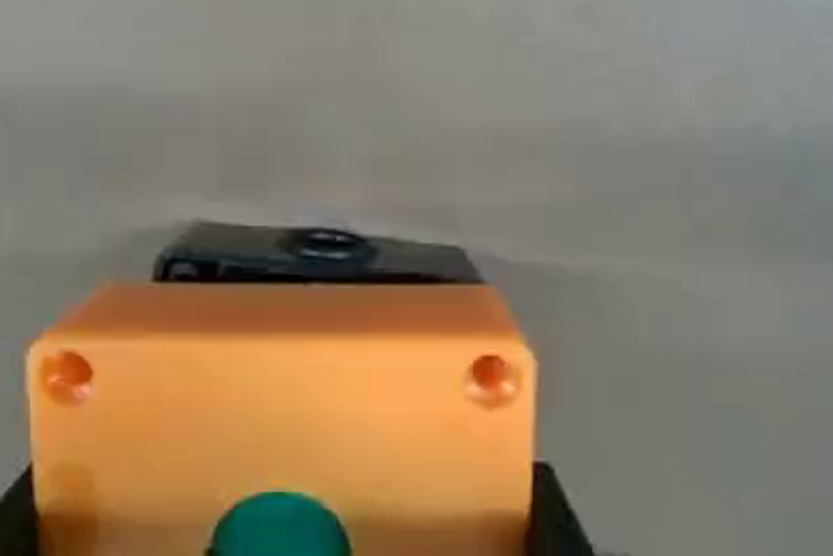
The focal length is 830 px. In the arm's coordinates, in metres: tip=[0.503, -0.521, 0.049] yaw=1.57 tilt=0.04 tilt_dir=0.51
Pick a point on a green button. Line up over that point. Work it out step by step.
Green button: pixel (278, 550)
Spot straight below the gripper: (296, 482)
Error right in the picture: about -0.001 m
Error up in the picture: about 0.006 m (measured in the arm's xy plane; from this camera angle, the point appears below the landing spot)
Picture right, in the arm's axes = (cos(yaw), sin(yaw)) = (cos(1.57), sin(1.57)) = (0.001, 1.000)
Picture up, in the arm's axes = (-sin(yaw), cos(yaw)) = (-1.000, 0.001)
Move = error right * picture right + error up * picture up = -0.001 * (0.001, 1.000) + 0.006 * (-1.000, 0.001) = (-0.006, -0.001) m
Target = tip + move = (0.503, -0.521) + (-0.006, -0.001) = (0.497, -0.522) m
Distance to move = sqrt((-0.006)^2 + (-0.001)^2) = 0.006 m
Lined up before moving (within 0.02 m)? 0.006 < 0.02, so yes
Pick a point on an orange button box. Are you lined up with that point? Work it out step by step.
Orange button box: pixel (278, 405)
Spot straight below the gripper: (296, 482)
Error right in the picture: about -0.001 m
Error up in the picture: about 0.028 m
Picture right, in the arm's axes = (cos(yaw), sin(yaw)) = (cos(1.57), sin(1.57)) = (0.001, 1.000)
Picture up, in the arm's axes = (-sin(yaw), cos(yaw)) = (-1.000, 0.001)
Move = error right * picture right + error up * picture up = -0.001 * (0.001, 1.000) + 0.028 * (-1.000, 0.001) = (-0.028, -0.001) m
Target = tip + move = (0.503, -0.521) + (-0.028, -0.001) = (0.475, -0.522) m
Distance to move = sqrt((-0.028)^2 + (-0.001)^2) = 0.028 m
Lined up (within 0.02 m)? 0.028 >= 0.02, so no
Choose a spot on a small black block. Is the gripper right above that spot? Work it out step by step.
Small black block: pixel (318, 254)
Spot straight below the gripper: (296, 482)
Error right in the picture: about 0.004 m
Error up in the picture: about 0.037 m
Picture right, in the arm's axes = (cos(yaw), sin(yaw)) = (cos(1.57), sin(1.57)) = (0.001, 1.000)
Picture up, in the arm's axes = (-sin(yaw), cos(yaw)) = (-1.000, 0.001)
Move = error right * picture right + error up * picture up = 0.004 * (0.001, 1.000) + 0.037 * (-1.000, 0.001) = (-0.037, 0.004) m
Target = tip + move = (0.503, -0.521) + (-0.037, 0.004) = (0.466, -0.517) m
Distance to move = sqrt((-0.037)^2 + 0.004^2) = 0.037 m
Lined up (within 0.02 m)? 0.037 >= 0.02, so no
